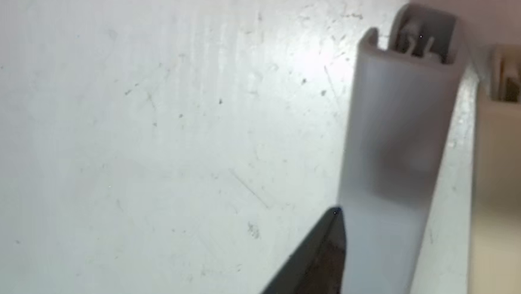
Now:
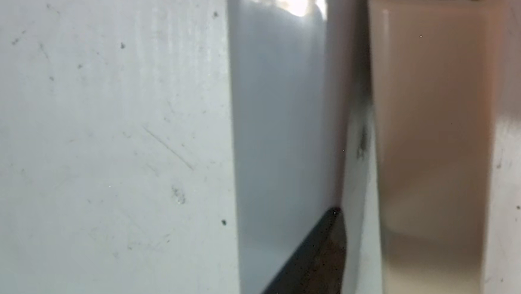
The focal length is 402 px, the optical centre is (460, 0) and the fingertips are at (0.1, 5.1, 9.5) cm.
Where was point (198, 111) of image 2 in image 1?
[279, 160]
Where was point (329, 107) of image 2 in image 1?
[423, 181]
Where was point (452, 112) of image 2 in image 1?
out of view
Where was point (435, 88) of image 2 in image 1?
[513, 172]
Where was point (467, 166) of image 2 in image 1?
out of view
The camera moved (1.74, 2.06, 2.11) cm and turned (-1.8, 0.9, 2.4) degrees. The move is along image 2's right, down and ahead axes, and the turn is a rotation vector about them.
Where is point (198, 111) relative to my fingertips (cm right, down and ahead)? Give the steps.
Same point in image 1: (279, 160)
Lens distortion: small
With the camera's turn undone = (279, 160) rotated by (1.8, -0.9, -2.4) degrees = (280, 154)
Parallax in x = 280 - 198 = 82 px
Pixels from centre = 280 - 460 = -180 px
Depth = (focal length · move right - pixels from centre · move ahead) / parallax = (402 · 1.74 - (-180) · 2.11) / 82 = (699.48 - (-379.8)) / 82 = 1079.28 / 82 = 13.2 cm
Right of the camera ≈ -8.6 cm
Down from the camera ≈ 3.4 cm
From the fingertips = (right, down, depth) - fingertips = (-8.6, 3.4, 13.2) - (0.1, 5.1, 9.5) = (-8.7, -1.7, 3.7) cm
Would closing now pinch that exact spot? no
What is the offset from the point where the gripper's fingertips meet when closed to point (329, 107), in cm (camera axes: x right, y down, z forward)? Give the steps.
Same point in image 1: (423, 181)
Lens distortion: small
With the camera's turn undone = (423, 181) rotated by (1.8, -0.9, -2.4) degrees = (424, 168)
Parallax in x = 424 - 329 = 95 px
Pixels from centre = 424 - 460 = -36 px
Depth = (focal length · move right - pixels from centre · move ahead) / parallax = (402 · 1.74 - (-36) · 2.11) / 95 = (699.48 - (-75.96)) / 95 = 775.44 / 95 = 8.2 cm
Right of the camera ≈ -2.6 cm
Down from the camera ≈ 2.0 cm
From the fingertips = (right, down, depth) - fingertips = (-2.6, 2.0, 8.2) - (0.1, 5.1, 9.5) = (-2.7, -3.1, -1.3) cm
Would closing now pinch that exact spot? no
